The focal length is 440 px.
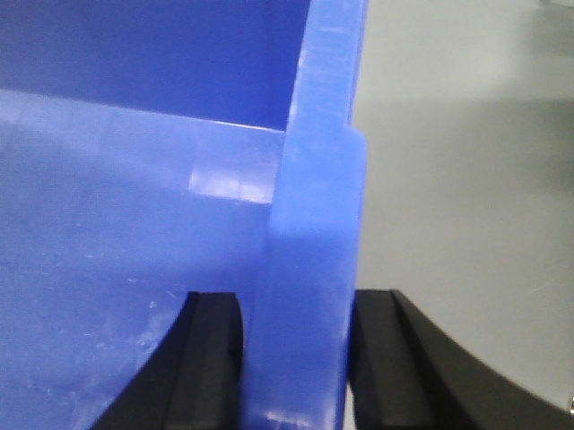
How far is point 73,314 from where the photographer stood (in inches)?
10.29

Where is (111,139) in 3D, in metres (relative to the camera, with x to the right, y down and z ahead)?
(-0.120, -0.042, 0.307)

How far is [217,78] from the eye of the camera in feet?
0.870

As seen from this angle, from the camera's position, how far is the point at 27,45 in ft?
0.865

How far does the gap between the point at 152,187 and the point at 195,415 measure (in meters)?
0.236

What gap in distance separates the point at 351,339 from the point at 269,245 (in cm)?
2.8

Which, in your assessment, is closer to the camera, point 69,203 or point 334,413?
point 334,413

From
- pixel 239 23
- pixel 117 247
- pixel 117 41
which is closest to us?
pixel 239 23

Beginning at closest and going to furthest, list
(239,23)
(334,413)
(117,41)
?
1. (334,413)
2. (239,23)
3. (117,41)

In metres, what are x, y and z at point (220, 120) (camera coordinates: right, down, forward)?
(-0.045, -0.055, 0.305)

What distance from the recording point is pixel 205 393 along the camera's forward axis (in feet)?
0.250

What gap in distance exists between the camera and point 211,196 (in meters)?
0.290

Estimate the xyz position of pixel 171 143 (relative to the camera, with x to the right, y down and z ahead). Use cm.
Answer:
(-7.8, -3.9, 30.4)

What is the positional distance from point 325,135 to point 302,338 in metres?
0.051

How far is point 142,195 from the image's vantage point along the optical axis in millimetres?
291

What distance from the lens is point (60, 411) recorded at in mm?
244

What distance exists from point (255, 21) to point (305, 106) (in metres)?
0.121

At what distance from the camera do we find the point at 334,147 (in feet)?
0.378

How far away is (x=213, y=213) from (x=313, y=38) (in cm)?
17.5

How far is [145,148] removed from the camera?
0.995 feet

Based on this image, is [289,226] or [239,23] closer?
[289,226]

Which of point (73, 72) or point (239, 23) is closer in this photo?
point (239, 23)

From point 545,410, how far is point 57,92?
327mm
